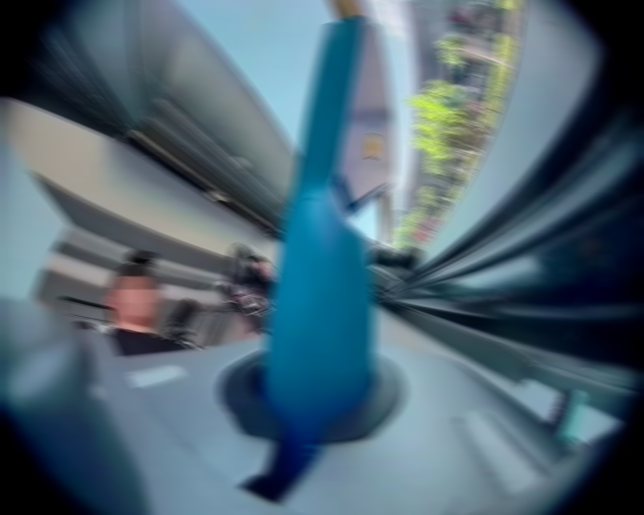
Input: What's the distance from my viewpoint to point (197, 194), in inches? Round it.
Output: Around 22 inches.
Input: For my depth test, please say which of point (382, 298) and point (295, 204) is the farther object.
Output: Point (382, 298).
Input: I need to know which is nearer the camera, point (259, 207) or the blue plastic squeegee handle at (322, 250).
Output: The blue plastic squeegee handle at (322, 250).
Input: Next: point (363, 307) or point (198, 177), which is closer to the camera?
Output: Point (363, 307).
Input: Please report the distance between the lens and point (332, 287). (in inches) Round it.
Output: Around 2 inches.
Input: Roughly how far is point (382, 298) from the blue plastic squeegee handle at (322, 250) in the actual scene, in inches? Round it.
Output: Around 23 inches.
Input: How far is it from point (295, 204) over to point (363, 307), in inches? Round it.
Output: Around 2 inches.
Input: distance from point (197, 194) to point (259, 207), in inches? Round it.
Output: Around 13 inches.
